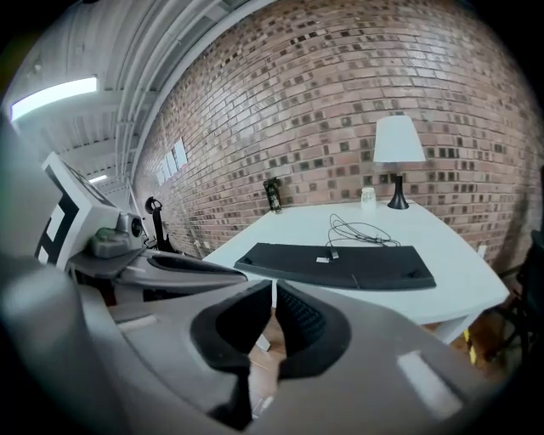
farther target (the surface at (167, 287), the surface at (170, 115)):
the surface at (170, 115)
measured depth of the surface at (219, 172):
966 mm
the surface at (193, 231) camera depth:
1576 mm
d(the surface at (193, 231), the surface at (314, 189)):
1624 mm
